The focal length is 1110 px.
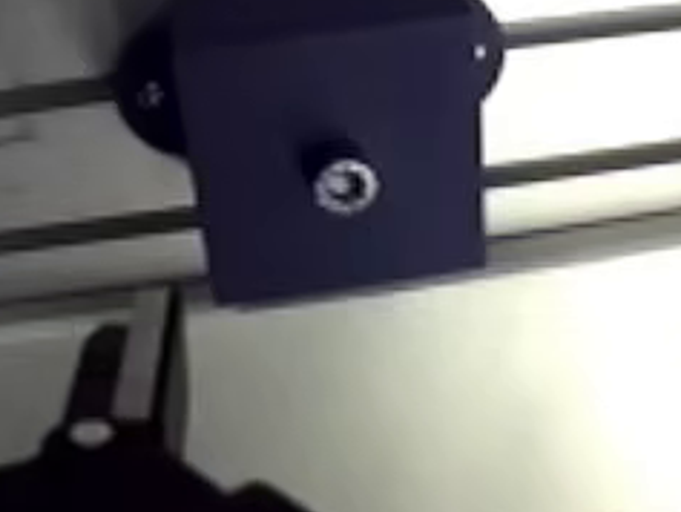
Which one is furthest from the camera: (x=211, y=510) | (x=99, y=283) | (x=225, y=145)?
(x=99, y=283)

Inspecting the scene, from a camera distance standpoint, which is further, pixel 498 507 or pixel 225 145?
pixel 498 507

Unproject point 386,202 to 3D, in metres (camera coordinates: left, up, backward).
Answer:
(-0.012, 0.014, -0.284)

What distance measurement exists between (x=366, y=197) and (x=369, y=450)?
0.547ft

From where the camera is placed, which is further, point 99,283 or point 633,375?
point 633,375

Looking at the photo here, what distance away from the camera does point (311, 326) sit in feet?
1.25

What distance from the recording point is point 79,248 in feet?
1.19

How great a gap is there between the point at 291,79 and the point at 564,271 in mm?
155

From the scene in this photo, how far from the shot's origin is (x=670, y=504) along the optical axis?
453 millimetres

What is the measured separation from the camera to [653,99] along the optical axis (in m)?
0.36

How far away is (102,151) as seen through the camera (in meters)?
0.34

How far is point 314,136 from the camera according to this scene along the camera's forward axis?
0.890 feet

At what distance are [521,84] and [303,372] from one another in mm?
127

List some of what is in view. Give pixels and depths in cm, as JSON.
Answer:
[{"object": "block", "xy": [285, 64], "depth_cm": 26.0}]

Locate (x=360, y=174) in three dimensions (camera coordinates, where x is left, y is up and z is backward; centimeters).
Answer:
(-0.5, 2.0, -27.1)

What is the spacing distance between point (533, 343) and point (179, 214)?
0.14 metres

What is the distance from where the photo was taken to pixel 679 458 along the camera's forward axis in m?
0.44

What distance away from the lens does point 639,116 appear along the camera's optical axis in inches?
14.21
